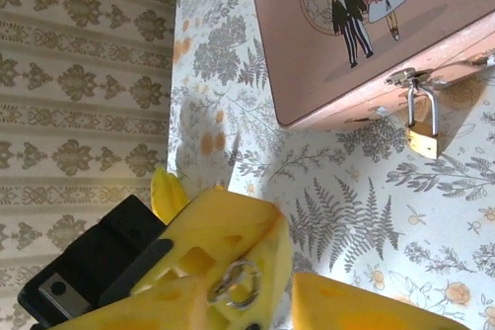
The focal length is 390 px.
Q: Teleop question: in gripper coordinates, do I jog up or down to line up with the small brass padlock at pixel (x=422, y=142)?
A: You'd move down.
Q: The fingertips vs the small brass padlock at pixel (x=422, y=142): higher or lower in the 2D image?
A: In the 2D image, the fingertips appear lower than the small brass padlock at pixel (x=422, y=142).
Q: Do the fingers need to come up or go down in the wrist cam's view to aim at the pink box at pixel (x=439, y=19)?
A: It's up.
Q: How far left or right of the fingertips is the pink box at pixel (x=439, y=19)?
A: 4.9 in to the right, more or less.
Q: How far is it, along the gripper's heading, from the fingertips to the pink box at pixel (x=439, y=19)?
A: Approx. 7.2 in.
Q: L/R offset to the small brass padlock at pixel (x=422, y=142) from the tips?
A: That's 5.8 in to the right.
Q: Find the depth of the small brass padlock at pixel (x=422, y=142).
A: 12.5 in from the camera.
